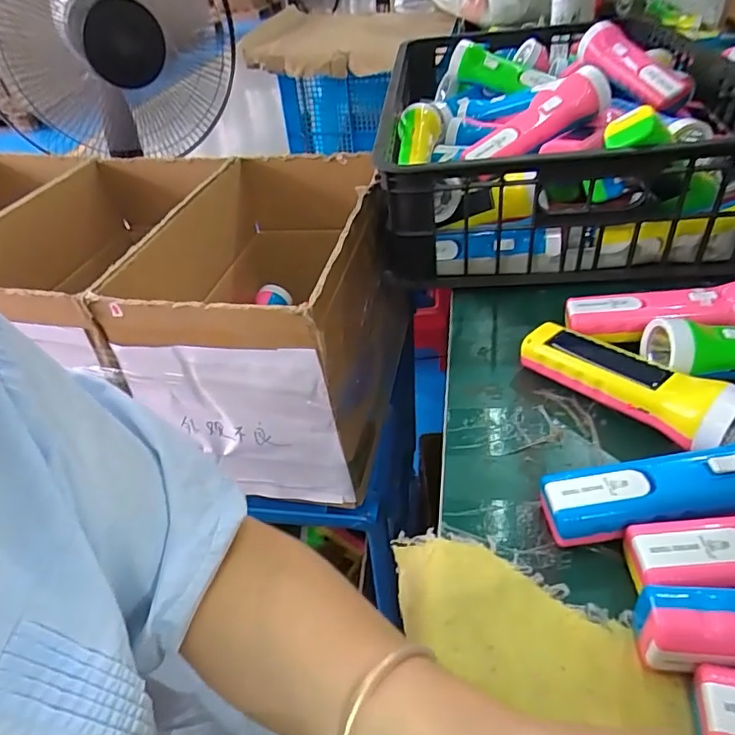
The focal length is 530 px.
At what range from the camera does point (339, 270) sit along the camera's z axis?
1.596ft

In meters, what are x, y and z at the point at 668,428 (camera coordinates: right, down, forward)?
(0.206, 0.042, 0.360)

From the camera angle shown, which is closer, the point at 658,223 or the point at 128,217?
the point at 658,223

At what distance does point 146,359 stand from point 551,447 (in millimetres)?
359

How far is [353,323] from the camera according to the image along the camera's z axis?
521 millimetres

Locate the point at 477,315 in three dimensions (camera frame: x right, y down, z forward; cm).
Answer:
(11.0, -5.2, 52.5)

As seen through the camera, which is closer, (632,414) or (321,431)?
(632,414)

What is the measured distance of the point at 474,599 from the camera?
1.019ft

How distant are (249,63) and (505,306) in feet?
3.818

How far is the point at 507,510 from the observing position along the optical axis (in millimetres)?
358

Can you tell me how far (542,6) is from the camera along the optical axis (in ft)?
4.215

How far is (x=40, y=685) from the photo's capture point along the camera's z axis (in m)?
0.180

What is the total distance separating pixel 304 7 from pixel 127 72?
4.516ft

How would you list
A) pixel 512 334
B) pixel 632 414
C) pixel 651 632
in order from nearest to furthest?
pixel 651 632, pixel 632 414, pixel 512 334

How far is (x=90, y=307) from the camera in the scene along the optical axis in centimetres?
46.2

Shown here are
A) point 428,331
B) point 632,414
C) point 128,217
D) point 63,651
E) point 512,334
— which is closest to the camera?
point 63,651

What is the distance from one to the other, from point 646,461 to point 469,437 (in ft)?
0.409

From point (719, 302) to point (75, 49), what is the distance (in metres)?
0.995

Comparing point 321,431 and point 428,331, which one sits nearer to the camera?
point 321,431

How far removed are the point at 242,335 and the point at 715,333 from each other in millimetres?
369

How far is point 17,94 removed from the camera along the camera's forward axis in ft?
2.590

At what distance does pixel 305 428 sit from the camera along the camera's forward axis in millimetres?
497

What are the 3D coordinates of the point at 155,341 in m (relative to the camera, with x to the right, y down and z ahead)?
(-0.189, -0.023, 0.470)
